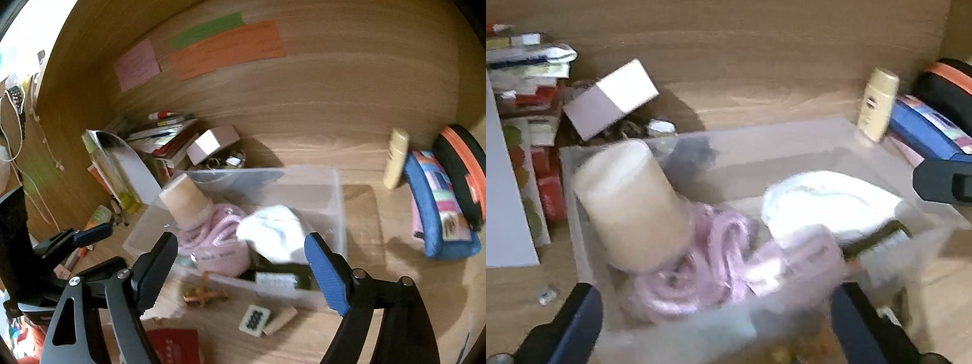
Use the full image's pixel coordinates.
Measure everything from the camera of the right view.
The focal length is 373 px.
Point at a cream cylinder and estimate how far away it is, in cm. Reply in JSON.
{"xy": [633, 212], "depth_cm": 21.2}
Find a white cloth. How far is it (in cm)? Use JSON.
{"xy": [832, 200], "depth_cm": 25.9}
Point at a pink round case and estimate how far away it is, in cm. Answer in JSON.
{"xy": [796, 267], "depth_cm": 20.8}
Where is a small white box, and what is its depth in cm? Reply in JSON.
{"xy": [612, 98], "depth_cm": 27.7}
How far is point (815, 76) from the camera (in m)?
0.420
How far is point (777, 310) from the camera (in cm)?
18.8
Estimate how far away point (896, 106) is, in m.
0.428
